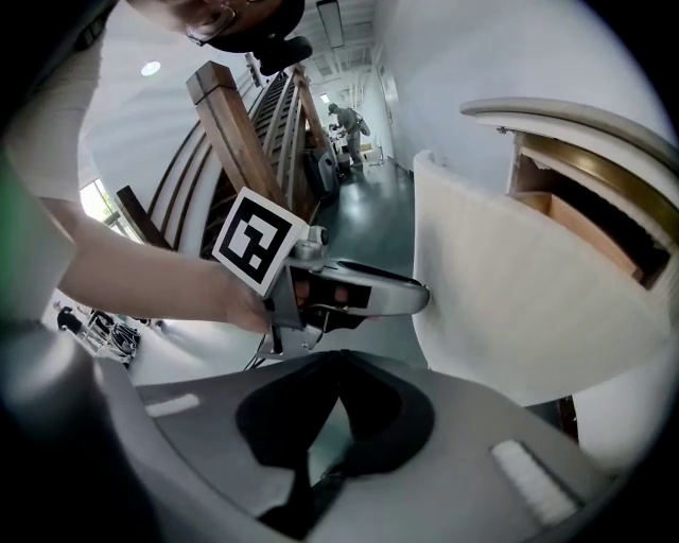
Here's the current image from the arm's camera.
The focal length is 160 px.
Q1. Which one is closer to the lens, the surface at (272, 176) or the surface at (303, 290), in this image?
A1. surface at (303, 290)

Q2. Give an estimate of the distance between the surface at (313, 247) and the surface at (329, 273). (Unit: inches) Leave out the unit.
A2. 1.1

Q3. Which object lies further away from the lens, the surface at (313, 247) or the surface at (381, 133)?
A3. surface at (381, 133)

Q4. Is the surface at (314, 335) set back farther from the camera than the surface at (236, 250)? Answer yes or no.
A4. yes

